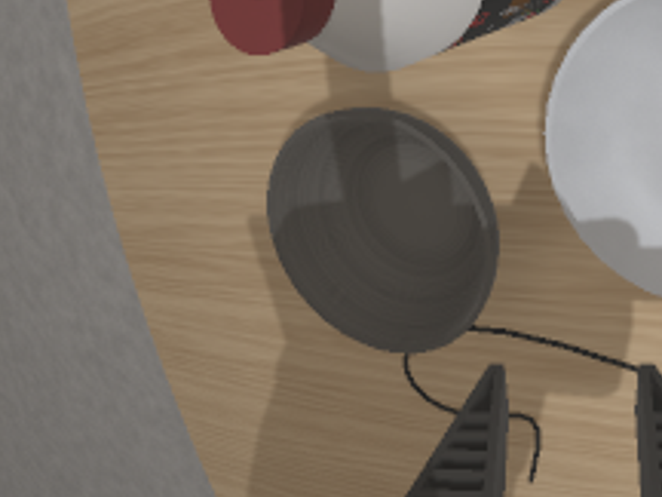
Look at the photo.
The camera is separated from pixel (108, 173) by 20.2 inches.
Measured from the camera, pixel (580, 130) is 11.6 inches away.
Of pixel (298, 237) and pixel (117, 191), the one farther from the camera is pixel (117, 191).
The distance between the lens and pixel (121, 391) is 92.1 inches.
